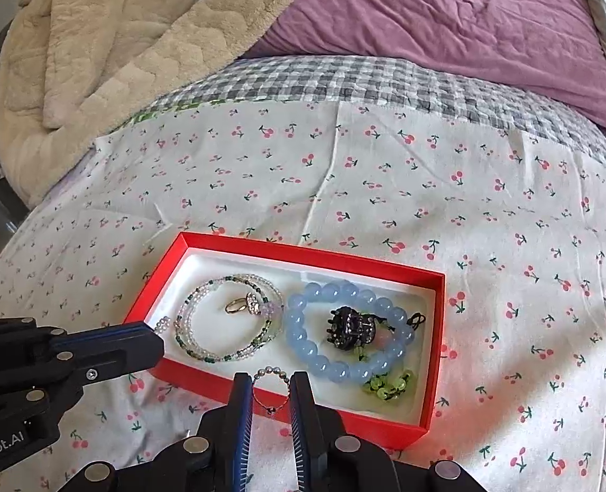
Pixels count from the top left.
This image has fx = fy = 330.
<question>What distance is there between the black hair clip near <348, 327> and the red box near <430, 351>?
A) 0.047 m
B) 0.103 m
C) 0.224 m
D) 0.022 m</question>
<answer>A</answer>
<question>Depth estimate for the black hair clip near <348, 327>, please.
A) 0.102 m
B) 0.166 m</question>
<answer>B</answer>
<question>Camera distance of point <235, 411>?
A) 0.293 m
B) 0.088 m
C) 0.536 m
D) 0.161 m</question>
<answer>B</answer>
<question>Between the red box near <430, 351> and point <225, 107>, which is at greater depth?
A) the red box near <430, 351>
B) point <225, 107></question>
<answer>B</answer>
